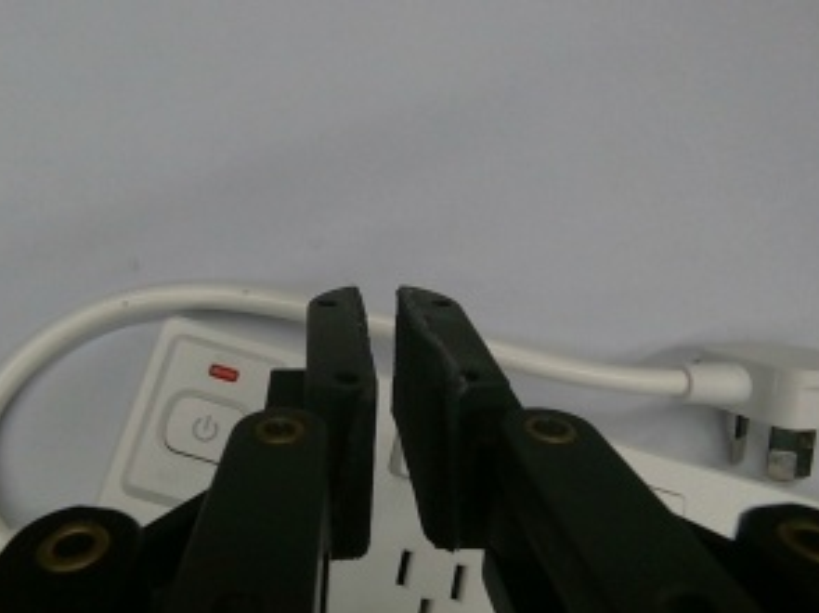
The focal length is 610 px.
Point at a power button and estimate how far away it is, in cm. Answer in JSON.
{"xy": [204, 419], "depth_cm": 13.8}
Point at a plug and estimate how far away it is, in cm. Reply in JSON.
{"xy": [817, 388], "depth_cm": 14.7}
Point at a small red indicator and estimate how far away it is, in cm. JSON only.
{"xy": [224, 371], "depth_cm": 14.3}
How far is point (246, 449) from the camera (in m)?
0.069
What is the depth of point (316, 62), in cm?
20.3
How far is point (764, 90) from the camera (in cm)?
21.6
